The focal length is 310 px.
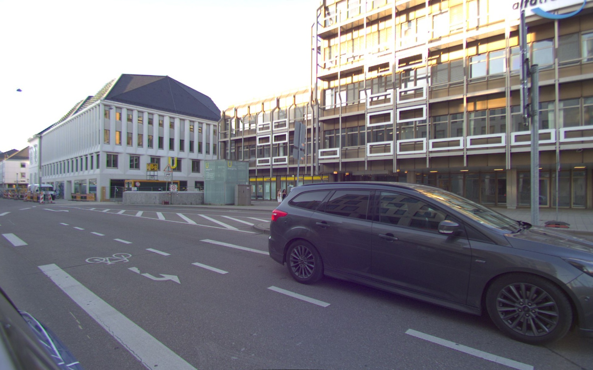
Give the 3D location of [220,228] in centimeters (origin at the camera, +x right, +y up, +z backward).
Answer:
(-246, -148, -1064)

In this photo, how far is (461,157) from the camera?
2283 centimetres

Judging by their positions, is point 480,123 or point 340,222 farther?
point 480,123

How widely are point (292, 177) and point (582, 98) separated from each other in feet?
88.5

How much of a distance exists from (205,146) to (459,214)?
172ft

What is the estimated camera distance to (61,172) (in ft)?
179

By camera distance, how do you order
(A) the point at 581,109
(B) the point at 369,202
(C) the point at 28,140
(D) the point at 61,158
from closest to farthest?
(B) the point at 369,202 → (A) the point at 581,109 → (D) the point at 61,158 → (C) the point at 28,140

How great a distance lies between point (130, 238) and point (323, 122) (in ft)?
79.1

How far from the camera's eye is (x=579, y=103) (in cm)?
2026

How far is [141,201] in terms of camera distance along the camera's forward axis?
96.1 ft

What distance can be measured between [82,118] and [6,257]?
49587 millimetres

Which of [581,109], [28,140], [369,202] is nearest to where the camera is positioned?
[369,202]

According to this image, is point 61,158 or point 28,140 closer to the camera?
point 61,158

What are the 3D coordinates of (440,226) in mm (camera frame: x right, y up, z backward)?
(1641, -457, -3393)

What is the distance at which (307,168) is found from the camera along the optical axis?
34248 mm

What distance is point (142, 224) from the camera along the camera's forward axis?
38.3 feet

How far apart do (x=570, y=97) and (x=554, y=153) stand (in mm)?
3409

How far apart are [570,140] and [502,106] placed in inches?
178

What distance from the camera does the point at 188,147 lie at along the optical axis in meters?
50.4

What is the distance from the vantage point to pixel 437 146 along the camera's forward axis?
78.3 feet

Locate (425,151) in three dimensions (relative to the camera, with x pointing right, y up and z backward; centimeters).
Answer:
(1016, 242, -2337)

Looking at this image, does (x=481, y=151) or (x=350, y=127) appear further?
(x=350, y=127)

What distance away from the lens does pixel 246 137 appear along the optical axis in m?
39.0
